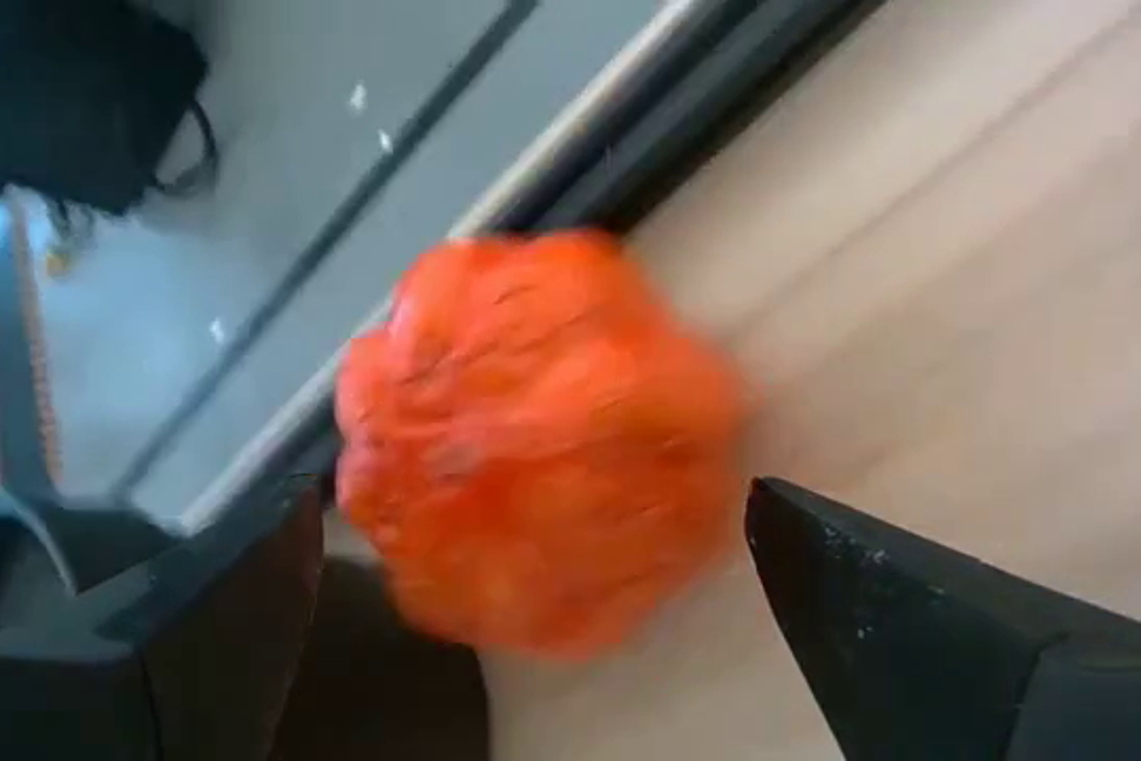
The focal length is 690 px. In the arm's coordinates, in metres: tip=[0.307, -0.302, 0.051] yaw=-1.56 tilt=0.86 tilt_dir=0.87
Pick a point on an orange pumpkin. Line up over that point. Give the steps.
Orange pumpkin: at (539, 411)
Where the gripper would land: (563, 501)
Gap right in the image ~ -0.001 m
Gap up in the image ~ 0.014 m
Image right, in the arm's axes = (cos(yaw), sin(yaw)) = (cos(-1.56), sin(-1.56)) = (0.011, -1.000)
Image up, in the arm's axes = (-sin(yaw), cos(yaw)) = (1.000, 0.011)
Move = gap right * image right + gap up * image up = -0.001 * (0.011, -1.000) + 0.014 * (1.000, 0.011) = (0.014, 0.001) m
Target = tip + move = (0.307, -0.302) + (0.014, 0.001) = (0.321, -0.301) m
Length of the move = sqrt(0.014**2 + 0.001**2) = 0.014 m
Lined up already (within 0.02 m)? 0.014 < 0.02, so yes
